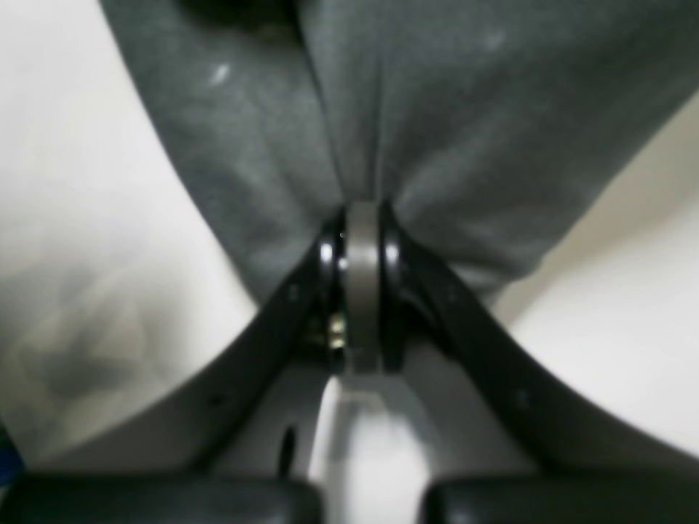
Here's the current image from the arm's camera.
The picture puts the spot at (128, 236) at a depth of 151 millimeters.
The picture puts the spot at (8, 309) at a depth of 173 millimeters.
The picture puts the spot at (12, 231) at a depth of 168 millimeters.
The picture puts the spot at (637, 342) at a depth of 104 millimeters.
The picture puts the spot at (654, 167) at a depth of 99 millimeters.
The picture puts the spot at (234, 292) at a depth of 142 millimeters.
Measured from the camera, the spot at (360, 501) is 135 millimeters away.
